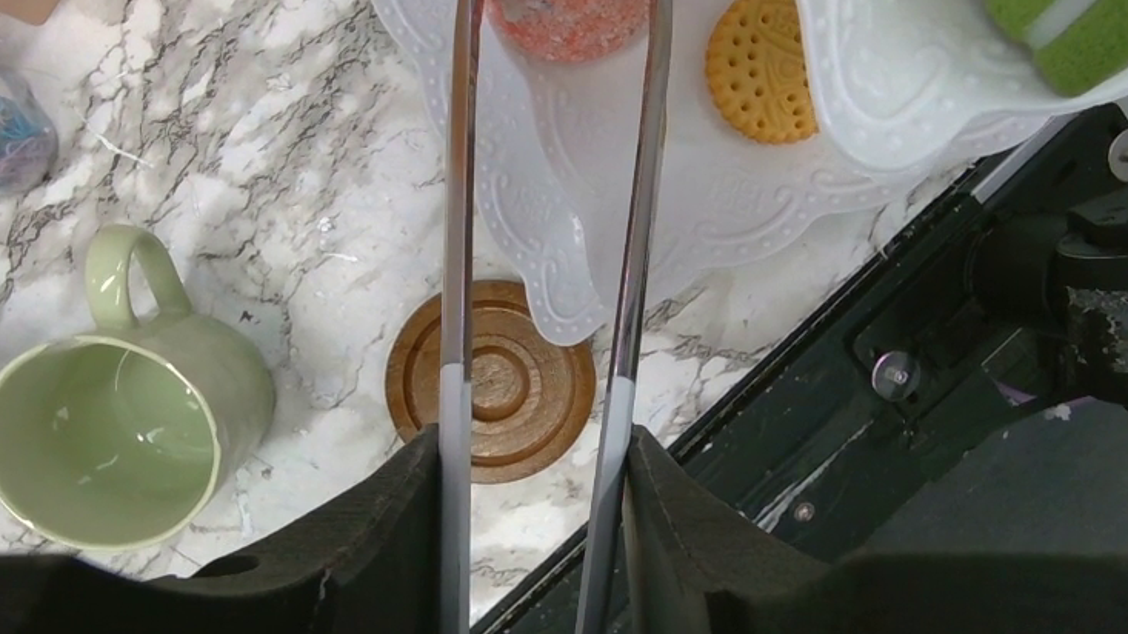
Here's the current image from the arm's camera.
> If the camera were centred on the green layered cake and should pan to centre the orange-red treat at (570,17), which pan direction would be an error, right or left?
[A] left
[B] right
B
> Putting the green layered cake into the spot the pale green mug currently occupies means moving it which way in the image, right or left?
[A] right
[B] left
B
> Suppose the image is a map with north at the bottom. Is the pale green mug north of the orange-red treat?
[A] no
[B] yes
B
> Which direction, left or right in the image, do you nudge the orange-red treat to move it farther from the round yellow cookie?
[A] right
[B] left
B
> To move the round yellow cookie closer to the middle of the picture, which way would it have to go, left or right?
[A] right
[B] left
B
> If the picture were flipped upside down, would the orange-red treat be above the pale green mug?
[A] yes
[B] no
B
